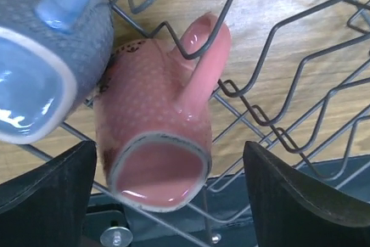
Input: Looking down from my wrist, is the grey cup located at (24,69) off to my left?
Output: yes
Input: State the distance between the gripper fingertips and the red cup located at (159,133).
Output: about 1.4 cm
